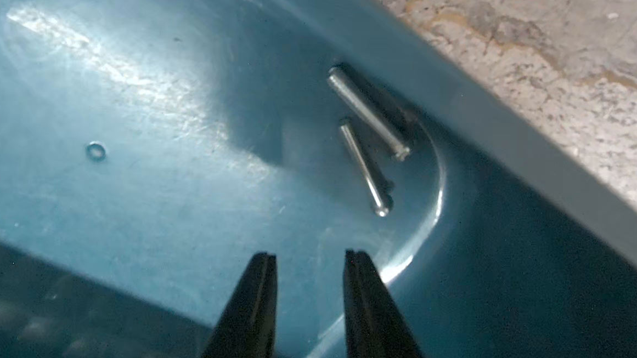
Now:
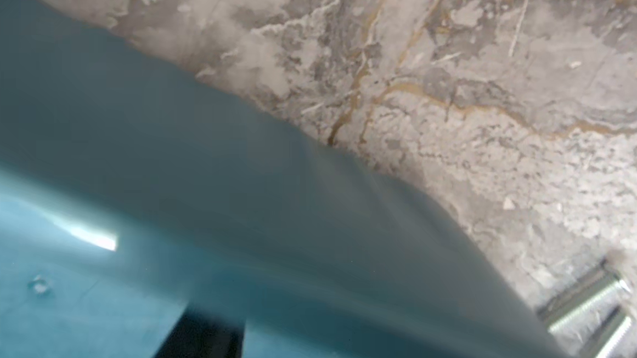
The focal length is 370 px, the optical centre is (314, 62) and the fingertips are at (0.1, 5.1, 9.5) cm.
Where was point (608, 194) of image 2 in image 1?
[623, 145]
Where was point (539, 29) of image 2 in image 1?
out of view
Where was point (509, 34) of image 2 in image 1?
out of view
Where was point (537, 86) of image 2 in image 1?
[573, 32]
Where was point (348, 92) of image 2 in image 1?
[399, 15]
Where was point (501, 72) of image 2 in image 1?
[542, 13]
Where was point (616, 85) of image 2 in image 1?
out of view
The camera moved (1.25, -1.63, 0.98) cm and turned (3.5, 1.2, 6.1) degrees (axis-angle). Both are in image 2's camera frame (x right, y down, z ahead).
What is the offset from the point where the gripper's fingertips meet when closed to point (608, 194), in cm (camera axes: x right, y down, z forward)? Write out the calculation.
Same point in image 1: (623, 145)
Lens distortion: small
Without the rotation = (623, 145) rotated by (-3.5, -1.2, -6.1) degrees = (622, 134)
Disparity in y = 134 - 194 = -60 px
Pixels from centre = 134 - 62 = 72 px
Depth = (focal length * move down - pixels from centre * move ahead) / disparity = (370 * (-1.63) - 72 * 0.98) / (-60) = (-603.1 - 70.56) / (-60) = -673.66 / (-60) = 11.2 cm
Right of the camera ≈ 9.0 cm
Down from the camera ≈ 3.8 cm
Offset = (right, down, depth) - fingertips = (9.0, 3.8, 11.2) - (0.1, 5.1, 9.5) = (8.9, -1.3, 1.7) cm
Between the fingers? no
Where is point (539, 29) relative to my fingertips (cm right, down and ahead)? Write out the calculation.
Same point in image 1: out of view, so can't triangulate
Estimated depth ≈ 10.0 cm
Right of the camera = (x - centre x) * depth / focal length = (539 - 314) * 10.0 / 370 = 6.1 cm
Down from the camera = (y - centre y) * depth / focal length = (29 - 62) * 10.0 / 370 = -0.9 cm
Offset = (right, down, depth) - fingertips = (6.1, -0.9, 10.0) - (0.1, 5.1, 9.5) = (6.0, -6.0, 0.5) cm
Between the fingers? no
